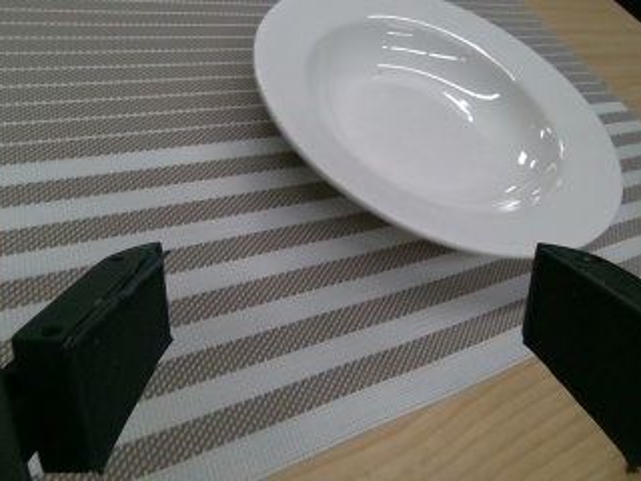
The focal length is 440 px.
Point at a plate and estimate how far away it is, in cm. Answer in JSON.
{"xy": [443, 121], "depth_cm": 27.1}
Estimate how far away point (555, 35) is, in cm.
40.8
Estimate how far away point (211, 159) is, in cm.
21.4
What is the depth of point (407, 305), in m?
0.196
